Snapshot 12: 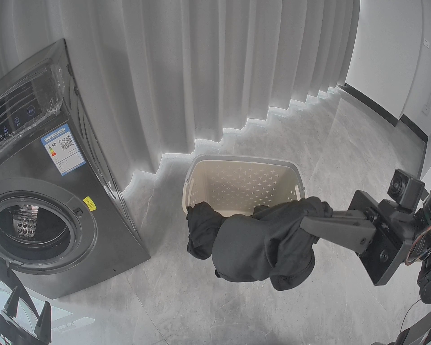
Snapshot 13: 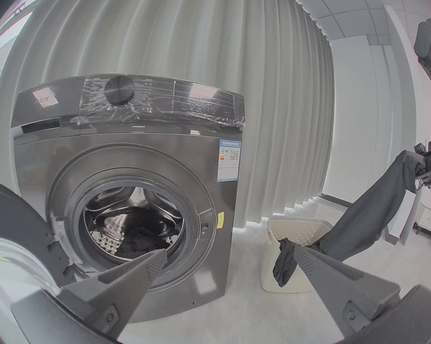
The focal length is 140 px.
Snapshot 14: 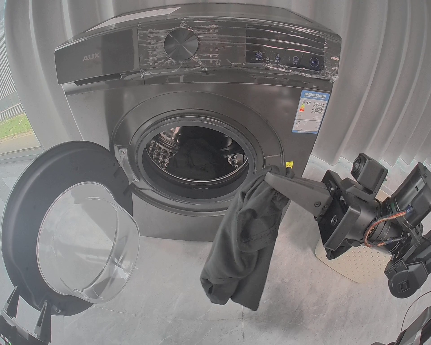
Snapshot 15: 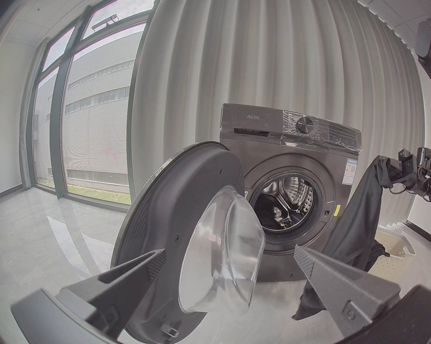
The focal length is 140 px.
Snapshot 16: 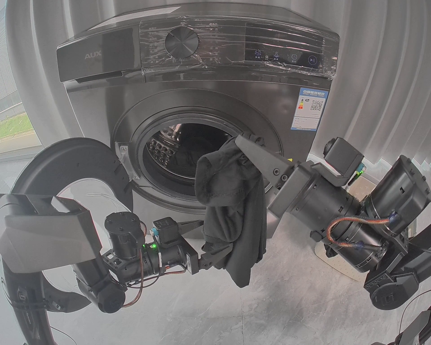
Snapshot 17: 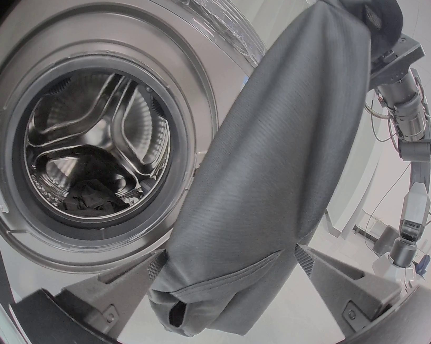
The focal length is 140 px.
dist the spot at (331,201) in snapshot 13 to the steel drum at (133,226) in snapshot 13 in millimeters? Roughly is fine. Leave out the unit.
2692
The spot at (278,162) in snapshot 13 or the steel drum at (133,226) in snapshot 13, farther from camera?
spot at (278,162) in snapshot 13
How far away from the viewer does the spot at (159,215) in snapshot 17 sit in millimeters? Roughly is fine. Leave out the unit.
282
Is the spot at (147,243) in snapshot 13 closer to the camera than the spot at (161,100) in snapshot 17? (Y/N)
N
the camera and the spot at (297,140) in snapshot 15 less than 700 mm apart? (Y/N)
Y
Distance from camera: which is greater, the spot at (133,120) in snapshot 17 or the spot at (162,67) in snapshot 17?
spot at (133,120) in snapshot 17
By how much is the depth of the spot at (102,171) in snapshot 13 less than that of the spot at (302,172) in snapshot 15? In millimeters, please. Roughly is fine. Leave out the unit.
213
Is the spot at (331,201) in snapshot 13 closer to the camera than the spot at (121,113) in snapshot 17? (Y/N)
N
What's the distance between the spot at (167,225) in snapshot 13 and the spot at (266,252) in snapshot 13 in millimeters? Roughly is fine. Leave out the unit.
513
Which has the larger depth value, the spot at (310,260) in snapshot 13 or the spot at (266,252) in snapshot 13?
spot at (266,252) in snapshot 13
